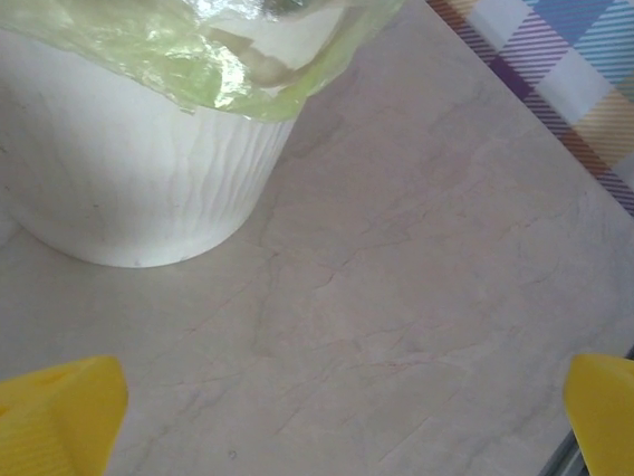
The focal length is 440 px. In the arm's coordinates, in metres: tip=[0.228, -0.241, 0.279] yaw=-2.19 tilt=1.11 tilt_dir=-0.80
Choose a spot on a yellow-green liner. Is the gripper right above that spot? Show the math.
Yellow-green liner: pixel (213, 45)
Going straight down, the gripper lands: below the image
Gap right in the image ~ -0.044 m
Gap up in the image ~ 0.108 m
Image right, in the arm's axes = (cos(yaw), sin(yaw)) = (cos(-2.19), sin(-2.19)) = (-0.580, -0.814)
Image up, in the arm's axes = (-sin(yaw), cos(yaw)) = (0.814, -0.580)
Move = gap right * image right + gap up * image up = -0.044 * (-0.580, -0.814) + 0.108 * (0.814, -0.580) = (0.113, -0.027) m
New position = tip + move = (0.228, -0.241) + (0.113, -0.027) = (0.341, -0.268) m
Distance to move = sqrt(0.113**2 + (-0.027)**2) = 0.116 m
Lined up (within 0.02 m)? 0.116 >= 0.02, so no
